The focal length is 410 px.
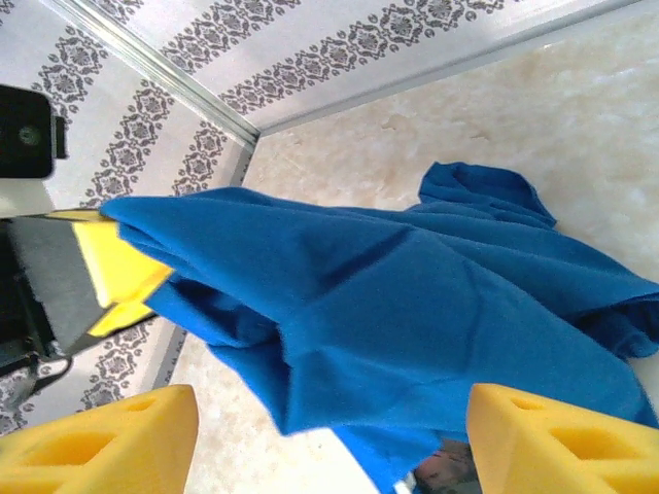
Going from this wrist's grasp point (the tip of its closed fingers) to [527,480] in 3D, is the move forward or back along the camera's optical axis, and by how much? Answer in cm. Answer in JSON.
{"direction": "back", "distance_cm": 2.6}

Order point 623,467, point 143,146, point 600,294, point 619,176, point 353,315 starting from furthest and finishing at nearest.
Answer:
point 143,146, point 619,176, point 600,294, point 353,315, point 623,467

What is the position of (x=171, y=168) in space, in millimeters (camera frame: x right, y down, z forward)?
(-317, -167, 810)

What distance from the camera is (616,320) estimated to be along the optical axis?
11.20 inches

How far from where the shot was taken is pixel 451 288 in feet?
0.555

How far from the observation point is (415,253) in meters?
0.167

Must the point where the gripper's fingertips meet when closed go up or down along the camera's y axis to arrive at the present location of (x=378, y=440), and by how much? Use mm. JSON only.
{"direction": "down", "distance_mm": 74}

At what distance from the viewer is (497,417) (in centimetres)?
7.8

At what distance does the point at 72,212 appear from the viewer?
0.186 m

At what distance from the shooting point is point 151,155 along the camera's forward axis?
0.780 meters

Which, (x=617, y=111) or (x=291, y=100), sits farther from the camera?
(x=291, y=100)

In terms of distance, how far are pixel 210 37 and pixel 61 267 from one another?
2.135 feet

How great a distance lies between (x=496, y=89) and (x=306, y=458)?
0.501m

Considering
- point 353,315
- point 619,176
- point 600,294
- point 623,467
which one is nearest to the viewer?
point 623,467

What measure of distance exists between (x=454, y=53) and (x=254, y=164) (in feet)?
1.430

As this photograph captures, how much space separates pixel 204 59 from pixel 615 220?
2.299ft

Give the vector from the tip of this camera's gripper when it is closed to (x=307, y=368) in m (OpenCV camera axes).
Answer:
(-0.009, 0.008, 0.054)

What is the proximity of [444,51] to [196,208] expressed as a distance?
54.9 cm

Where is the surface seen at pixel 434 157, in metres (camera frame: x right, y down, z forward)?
(0.134, -0.121, 0.522)

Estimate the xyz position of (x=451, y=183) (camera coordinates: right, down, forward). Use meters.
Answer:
(0.139, -0.077, 0.462)

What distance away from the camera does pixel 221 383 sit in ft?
2.045

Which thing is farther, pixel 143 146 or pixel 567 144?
pixel 143 146

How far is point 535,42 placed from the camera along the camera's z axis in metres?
0.488

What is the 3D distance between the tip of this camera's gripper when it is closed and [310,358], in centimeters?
5.3

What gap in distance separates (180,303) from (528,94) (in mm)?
462

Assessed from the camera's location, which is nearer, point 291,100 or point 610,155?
point 610,155

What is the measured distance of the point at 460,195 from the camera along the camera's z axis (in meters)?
0.435
